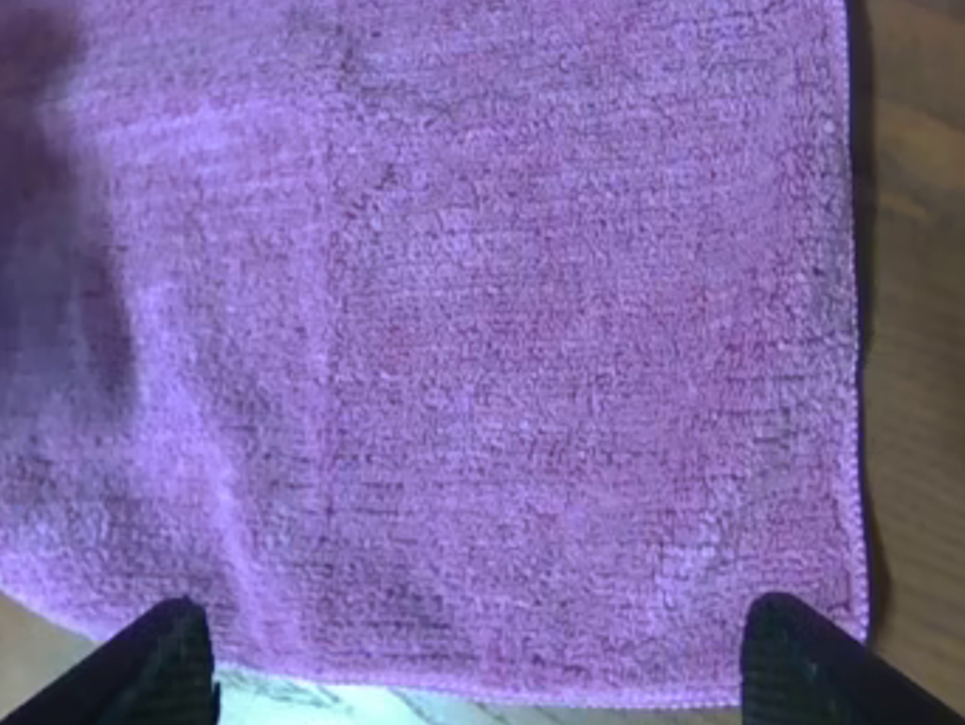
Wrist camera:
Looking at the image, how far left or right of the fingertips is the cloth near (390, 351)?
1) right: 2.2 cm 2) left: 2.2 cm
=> 2)
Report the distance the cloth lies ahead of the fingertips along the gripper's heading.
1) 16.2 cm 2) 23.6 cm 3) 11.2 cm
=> 1)
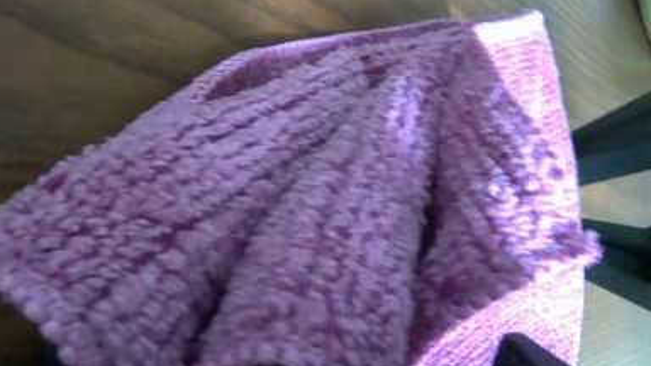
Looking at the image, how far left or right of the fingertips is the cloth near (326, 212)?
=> Right: 0.4 cm.
